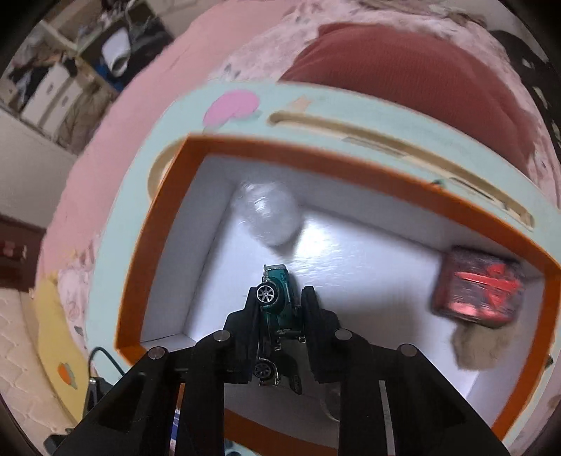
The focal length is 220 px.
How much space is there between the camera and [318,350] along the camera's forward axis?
0.070 metres

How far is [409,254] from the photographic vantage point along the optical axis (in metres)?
0.115

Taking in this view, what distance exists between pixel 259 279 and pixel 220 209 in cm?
5.4

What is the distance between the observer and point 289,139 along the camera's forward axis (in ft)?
0.491

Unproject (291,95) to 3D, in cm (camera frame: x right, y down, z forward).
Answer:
(1.0, -12.5, 15.9)

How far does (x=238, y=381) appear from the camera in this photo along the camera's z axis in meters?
0.065

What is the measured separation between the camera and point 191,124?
0.177m

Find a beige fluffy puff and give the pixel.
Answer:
[480, 347]

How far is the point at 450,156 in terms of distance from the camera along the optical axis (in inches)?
4.70

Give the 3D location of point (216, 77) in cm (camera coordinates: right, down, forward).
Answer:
(-13.5, -34.0, 35.0)

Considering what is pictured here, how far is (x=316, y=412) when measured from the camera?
0.106m

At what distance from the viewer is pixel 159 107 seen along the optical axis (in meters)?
0.399

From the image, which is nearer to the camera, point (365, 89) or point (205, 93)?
point (365, 89)

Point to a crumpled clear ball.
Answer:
(268, 218)

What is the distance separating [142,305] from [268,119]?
163 mm

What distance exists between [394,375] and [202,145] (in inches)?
5.28

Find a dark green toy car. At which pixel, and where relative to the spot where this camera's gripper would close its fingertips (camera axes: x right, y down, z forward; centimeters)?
[279, 281], offset (-0.2, -1.3, -1.1)

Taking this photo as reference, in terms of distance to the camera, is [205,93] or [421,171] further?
[205,93]

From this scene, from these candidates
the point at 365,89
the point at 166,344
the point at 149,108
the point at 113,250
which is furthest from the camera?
the point at 149,108

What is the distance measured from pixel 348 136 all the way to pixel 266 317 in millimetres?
138

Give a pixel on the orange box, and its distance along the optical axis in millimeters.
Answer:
(351, 165), 79 millimeters
